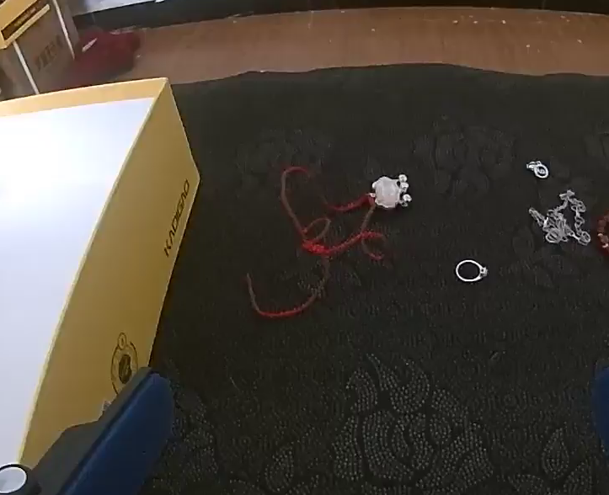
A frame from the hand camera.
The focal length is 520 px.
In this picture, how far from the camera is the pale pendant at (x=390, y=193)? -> approximately 16.0 inches
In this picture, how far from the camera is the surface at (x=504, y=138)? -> approximately 17.4 inches
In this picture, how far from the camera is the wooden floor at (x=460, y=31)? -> approximately 55.4 inches
